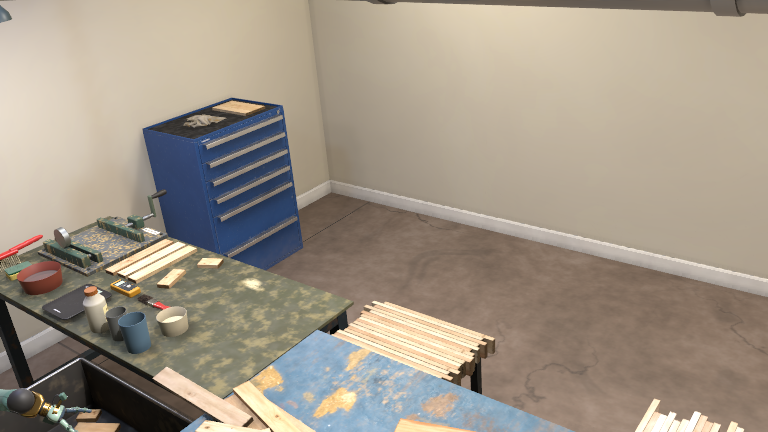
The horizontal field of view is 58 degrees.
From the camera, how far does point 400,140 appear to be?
4.82m

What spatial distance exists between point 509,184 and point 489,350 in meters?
2.26

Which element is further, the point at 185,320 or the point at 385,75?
the point at 385,75

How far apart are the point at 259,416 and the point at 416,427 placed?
42.9 centimetres

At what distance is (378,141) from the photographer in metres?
4.95

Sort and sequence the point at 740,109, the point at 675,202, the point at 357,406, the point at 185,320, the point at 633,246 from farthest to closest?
the point at 633,246 → the point at 675,202 → the point at 740,109 → the point at 185,320 → the point at 357,406

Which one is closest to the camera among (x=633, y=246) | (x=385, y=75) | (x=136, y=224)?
(x=136, y=224)

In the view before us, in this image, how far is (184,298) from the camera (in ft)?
8.44

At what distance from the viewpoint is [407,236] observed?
15.237 ft

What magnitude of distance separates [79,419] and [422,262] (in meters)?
2.35

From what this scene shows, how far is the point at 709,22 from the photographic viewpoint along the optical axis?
132.22 inches

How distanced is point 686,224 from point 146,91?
3.09m

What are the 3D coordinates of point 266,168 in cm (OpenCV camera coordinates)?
(-70.5, -28.5, 419.6)

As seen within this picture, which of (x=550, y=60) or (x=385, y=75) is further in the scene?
(x=385, y=75)

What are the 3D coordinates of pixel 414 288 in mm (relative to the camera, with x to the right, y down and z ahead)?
(176, 419, 4040)

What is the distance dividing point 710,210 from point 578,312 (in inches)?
34.87

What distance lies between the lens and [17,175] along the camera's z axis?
347.6 cm

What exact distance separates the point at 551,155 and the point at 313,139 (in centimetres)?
183.3

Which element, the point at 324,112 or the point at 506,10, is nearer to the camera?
the point at 506,10

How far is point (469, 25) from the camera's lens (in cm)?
415.0

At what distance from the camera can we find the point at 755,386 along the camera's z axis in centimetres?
307.3

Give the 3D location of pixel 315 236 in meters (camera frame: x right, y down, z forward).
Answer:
(-0.465, 0.139, 4.751)

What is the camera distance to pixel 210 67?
4.29 m
